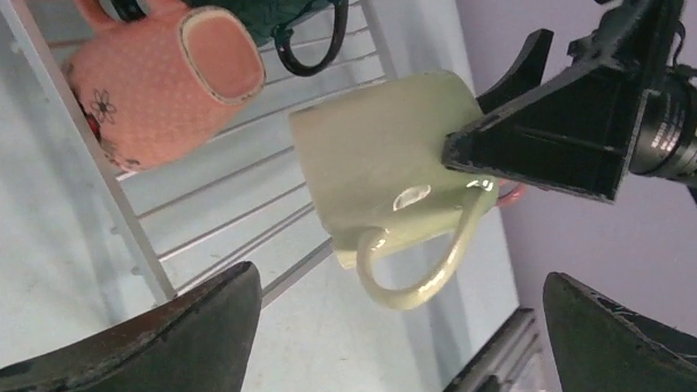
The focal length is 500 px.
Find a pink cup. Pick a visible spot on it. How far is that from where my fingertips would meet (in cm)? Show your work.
Where the fingertips would meet: pixel (398, 282), depth ≈ 14.9 cm
Pink cup: pixel (166, 72), depth ≈ 20.9 cm
Ahead = object depth − fingertip depth = 20.9 − 14.9 = 6.0 cm
Right of the fingertips ≈ -9.9 cm
Down from the fingertips ≈ -8.2 cm
Total distance = √(ahead² + right² + down²) = √(6.0² + (-9.9)² + (-8.2)²) = 14.2 cm
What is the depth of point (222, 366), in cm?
12.0
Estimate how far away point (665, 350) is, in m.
0.09
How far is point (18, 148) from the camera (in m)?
0.26
